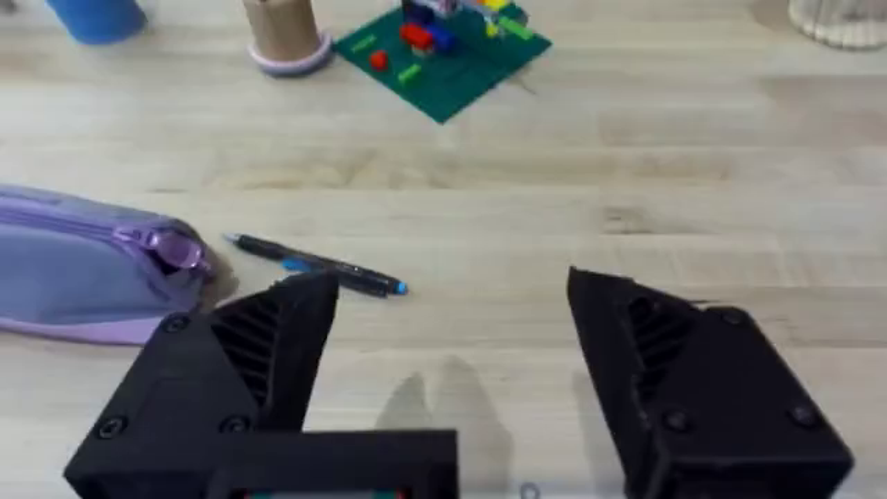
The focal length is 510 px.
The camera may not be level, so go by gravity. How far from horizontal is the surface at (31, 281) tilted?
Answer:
65°
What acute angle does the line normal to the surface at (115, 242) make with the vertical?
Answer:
37°
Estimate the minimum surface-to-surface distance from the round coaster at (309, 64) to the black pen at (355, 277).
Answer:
19 cm
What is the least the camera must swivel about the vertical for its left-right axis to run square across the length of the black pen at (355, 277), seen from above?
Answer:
68°
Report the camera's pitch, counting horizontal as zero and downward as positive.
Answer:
58°
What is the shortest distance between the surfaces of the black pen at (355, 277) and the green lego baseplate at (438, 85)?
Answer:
17 cm
